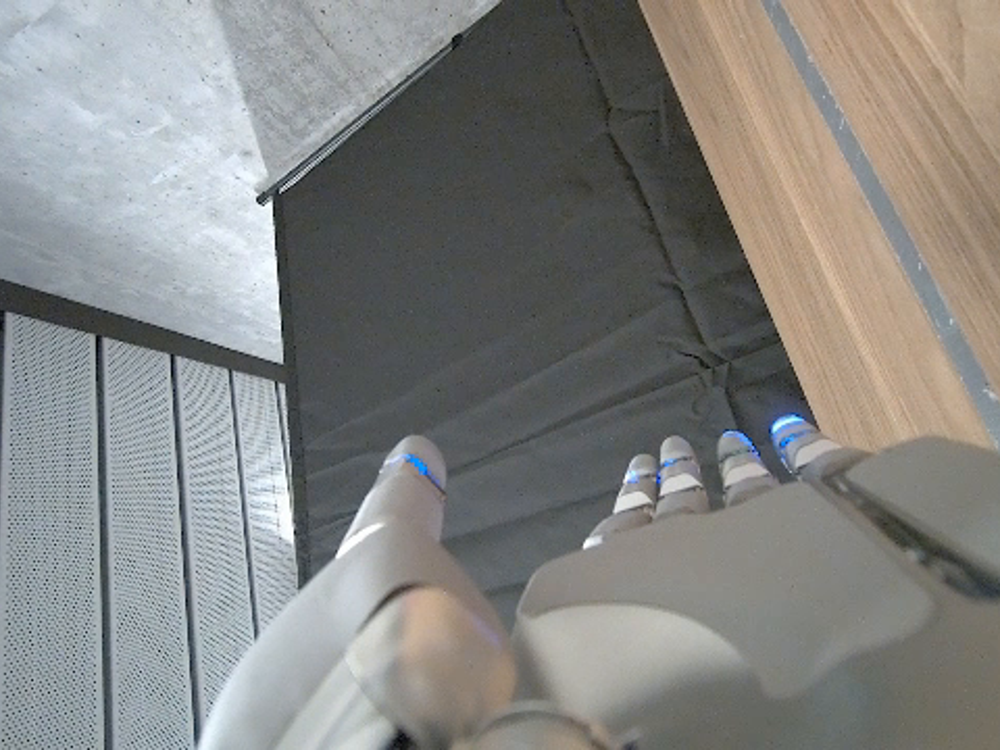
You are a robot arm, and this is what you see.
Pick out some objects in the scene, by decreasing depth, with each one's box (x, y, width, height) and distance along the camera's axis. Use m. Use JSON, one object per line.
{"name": "black fabric sheet", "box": [277, 0, 529, 621], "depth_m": 0.752}
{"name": "wooden panel", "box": [642, 0, 346, 448], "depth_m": 0.318}

